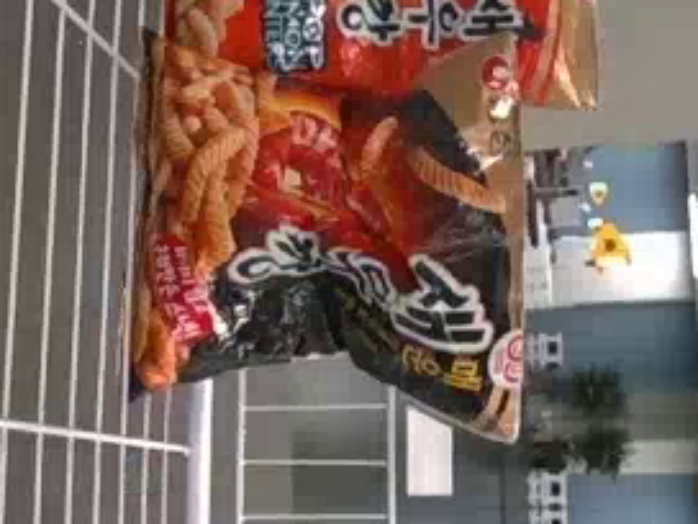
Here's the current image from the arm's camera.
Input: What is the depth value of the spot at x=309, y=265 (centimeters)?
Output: Roughly 44.8 cm.
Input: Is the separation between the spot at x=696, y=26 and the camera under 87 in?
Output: Yes.
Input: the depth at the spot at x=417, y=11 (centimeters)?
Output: Roughly 48.8 cm.
